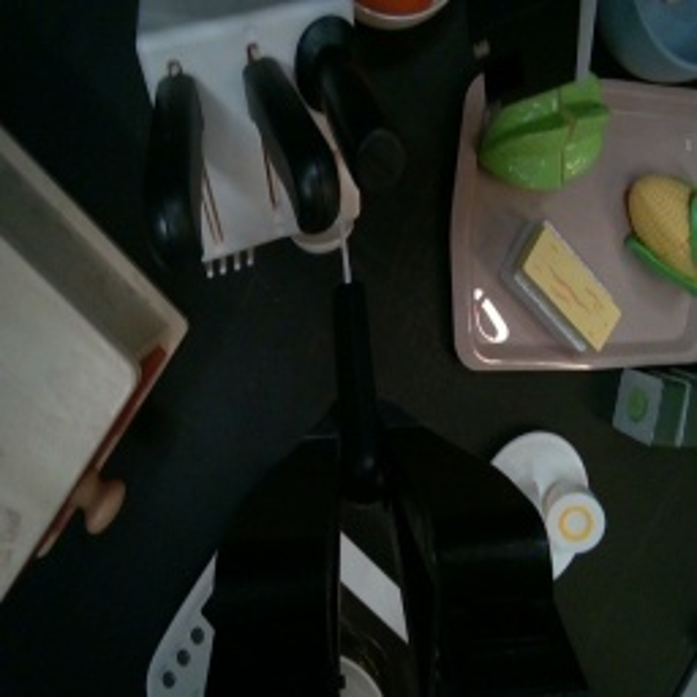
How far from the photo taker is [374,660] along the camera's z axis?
1.020 ft

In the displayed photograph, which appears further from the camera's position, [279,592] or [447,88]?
[447,88]

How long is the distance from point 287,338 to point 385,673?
204 millimetres

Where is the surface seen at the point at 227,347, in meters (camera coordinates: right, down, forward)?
(-0.080, -0.002, 0.277)

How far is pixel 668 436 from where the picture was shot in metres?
0.29

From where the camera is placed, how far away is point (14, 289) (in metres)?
0.16

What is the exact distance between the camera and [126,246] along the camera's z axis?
10.22 inches

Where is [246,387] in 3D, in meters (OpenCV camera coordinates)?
(-0.068, 0.018, 0.283)

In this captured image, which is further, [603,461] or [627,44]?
[603,461]

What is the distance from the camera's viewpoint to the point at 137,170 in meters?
0.25

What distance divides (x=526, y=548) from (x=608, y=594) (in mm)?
361

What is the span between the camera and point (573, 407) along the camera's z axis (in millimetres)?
320

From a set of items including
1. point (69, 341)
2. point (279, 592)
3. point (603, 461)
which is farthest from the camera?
point (603, 461)

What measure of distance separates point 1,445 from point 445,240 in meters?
0.25

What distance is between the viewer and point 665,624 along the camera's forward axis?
0.37 m

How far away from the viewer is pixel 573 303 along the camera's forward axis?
10.71 inches

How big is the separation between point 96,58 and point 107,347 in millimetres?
149
